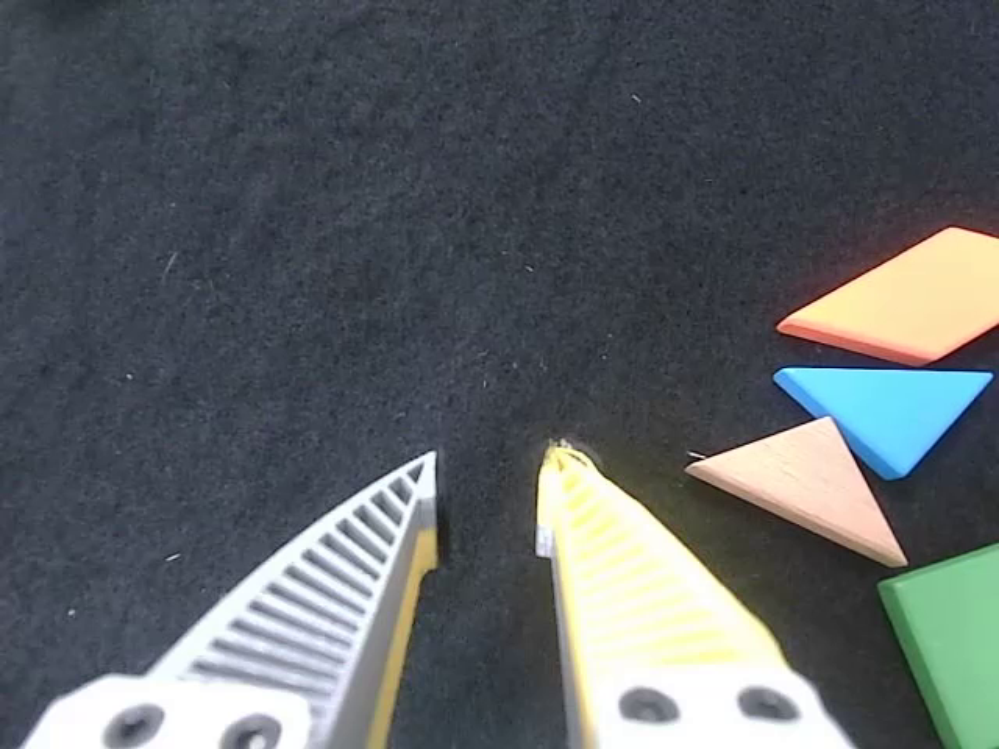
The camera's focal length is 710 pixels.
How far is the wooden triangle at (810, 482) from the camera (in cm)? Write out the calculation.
Physical span: about 2.2 cm
Edge pixels: (793, 521), (836, 429)
Span in pixels = sqrt((836 - 793)^2 + (521 - 429)^2) = 102 px
Depth = focal length * physical span / span in pixels = 710 * 2.2 / 102 = 15.3 cm
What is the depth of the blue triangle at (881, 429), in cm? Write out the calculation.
Physical span: about 2.4 cm
Edge pixels: (881, 476), (882, 368)
Span in pixels = sqrt((882 - 881)^2 + (476 - 368)^2) = 108 px
Depth = focal length * physical span / span in pixels = 710 * 2.4 / 108 = 15.8 cm
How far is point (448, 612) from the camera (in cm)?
15.2
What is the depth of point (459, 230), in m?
0.18
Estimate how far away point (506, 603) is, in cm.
15.2
